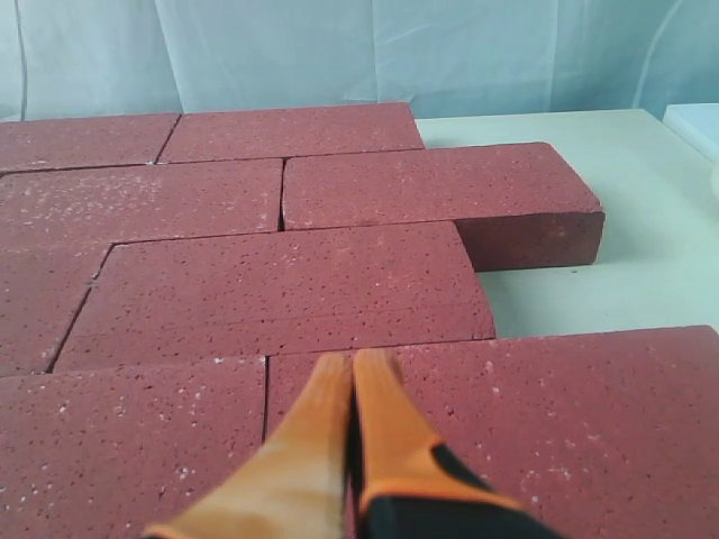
What lateral offset do the fingertips have to make up to be aligned with the brick @ [522, 210]? Tell me briefly.

0.123 m right or so.

